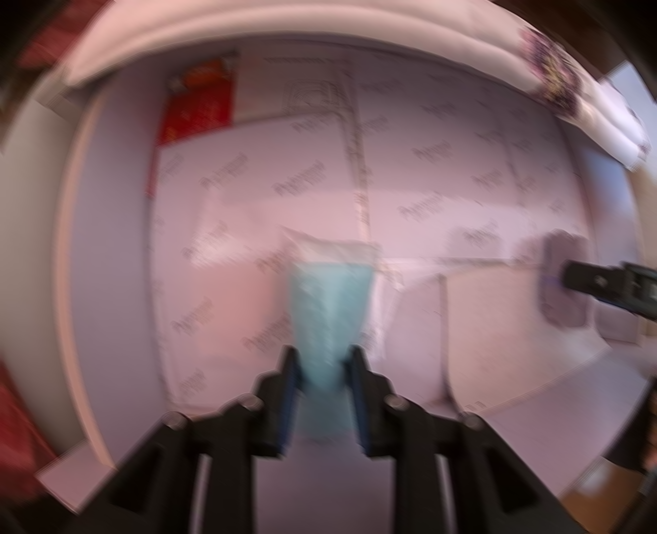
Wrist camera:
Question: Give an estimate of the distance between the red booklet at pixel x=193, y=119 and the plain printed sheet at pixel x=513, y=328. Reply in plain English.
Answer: Going straight from the red booklet at pixel x=193, y=119 to the plain printed sheet at pixel x=513, y=328 covers 11.3 inches.

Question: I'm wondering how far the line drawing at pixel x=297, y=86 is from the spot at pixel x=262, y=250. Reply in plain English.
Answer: As the crow flies, the spot at pixel x=262, y=250 to the line drawing at pixel x=297, y=86 is 4.9 inches.

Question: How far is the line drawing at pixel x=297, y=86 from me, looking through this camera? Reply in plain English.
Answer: The estimated depth of the line drawing at pixel x=297, y=86 from the camera is 5.6 inches.

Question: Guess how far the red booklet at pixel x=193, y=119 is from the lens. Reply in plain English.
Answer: From where the picture was taken, the red booklet at pixel x=193, y=119 is about 5.6 inches away.

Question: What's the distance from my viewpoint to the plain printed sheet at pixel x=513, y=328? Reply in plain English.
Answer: From where the picture was taken, the plain printed sheet at pixel x=513, y=328 is about 5.8 inches away.

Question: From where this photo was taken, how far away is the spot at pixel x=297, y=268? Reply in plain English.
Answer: The estimated depth of the spot at pixel x=297, y=268 from the camera is 4.0 inches.

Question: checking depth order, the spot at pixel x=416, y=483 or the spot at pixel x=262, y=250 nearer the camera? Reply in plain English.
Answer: Of the spot at pixel x=416, y=483 and the spot at pixel x=262, y=250, the one in front from the camera's view is the spot at pixel x=416, y=483.

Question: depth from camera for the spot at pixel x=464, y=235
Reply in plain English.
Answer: From the viewpoint of this photo, the spot at pixel x=464, y=235 is 5.6 inches away.

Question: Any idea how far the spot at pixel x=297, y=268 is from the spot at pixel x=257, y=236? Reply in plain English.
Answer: From the spot at pixel x=297, y=268 to the spot at pixel x=257, y=236 it is 2.2 inches.

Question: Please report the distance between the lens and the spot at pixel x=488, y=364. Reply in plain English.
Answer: Judging by eye, the spot at pixel x=488, y=364 is 5.8 inches from the camera.

